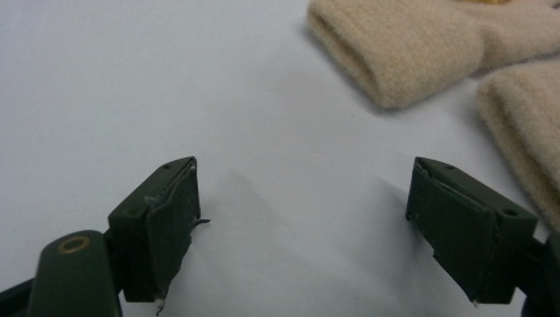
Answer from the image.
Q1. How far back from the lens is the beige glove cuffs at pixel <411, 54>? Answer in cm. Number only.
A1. 12.1

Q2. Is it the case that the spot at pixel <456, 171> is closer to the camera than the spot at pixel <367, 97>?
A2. Yep.

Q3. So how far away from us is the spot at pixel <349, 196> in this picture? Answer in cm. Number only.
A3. 11.0

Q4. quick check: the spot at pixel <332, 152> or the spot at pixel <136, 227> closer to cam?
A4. spot at pixel <136, 227>

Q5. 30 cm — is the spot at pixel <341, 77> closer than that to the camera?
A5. Yep.

